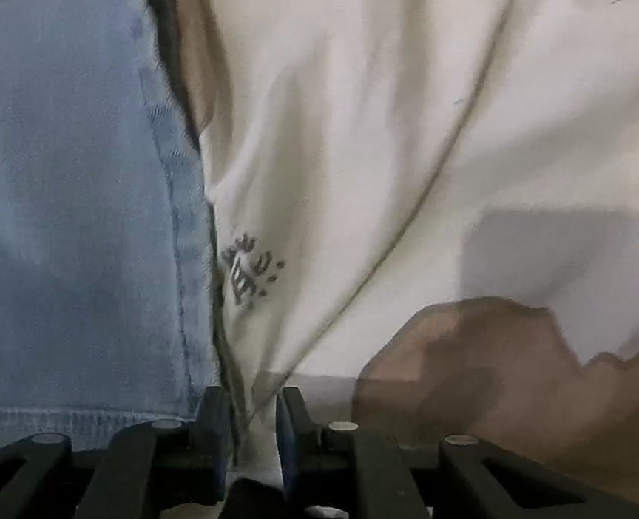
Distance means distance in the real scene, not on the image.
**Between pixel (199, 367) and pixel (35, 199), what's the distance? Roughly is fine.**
~9 centimeters

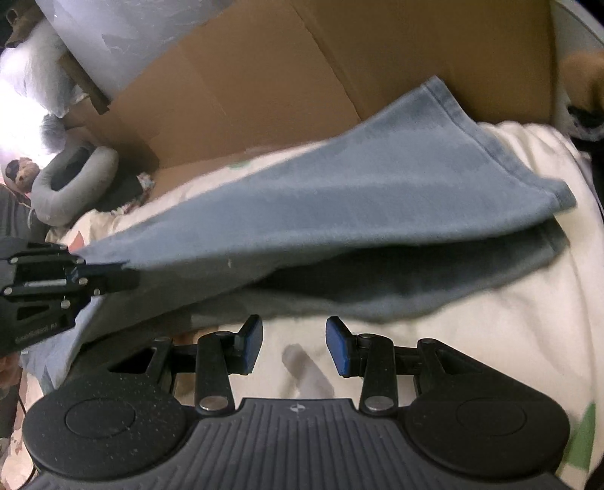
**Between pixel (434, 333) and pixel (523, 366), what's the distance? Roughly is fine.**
~6 centimeters

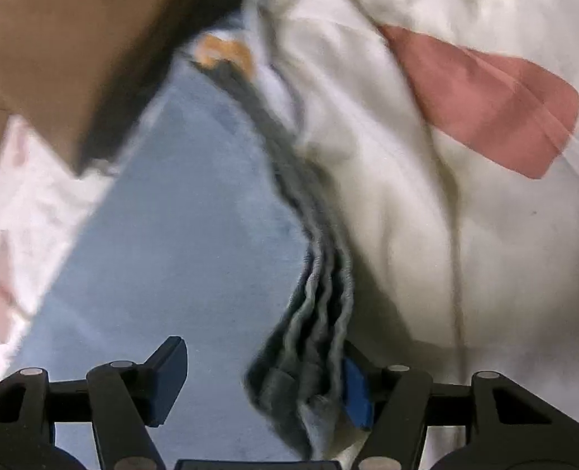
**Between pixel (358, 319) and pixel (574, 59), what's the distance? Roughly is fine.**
~14 centimeters

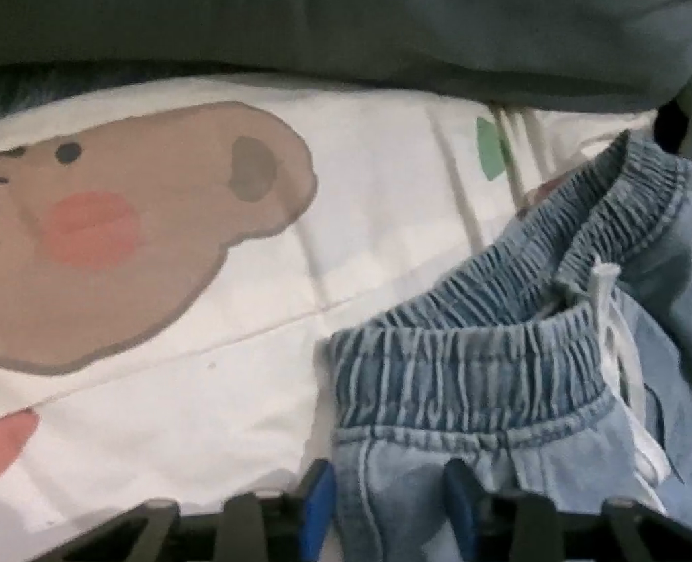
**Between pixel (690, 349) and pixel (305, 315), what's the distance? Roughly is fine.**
~29 centimeters

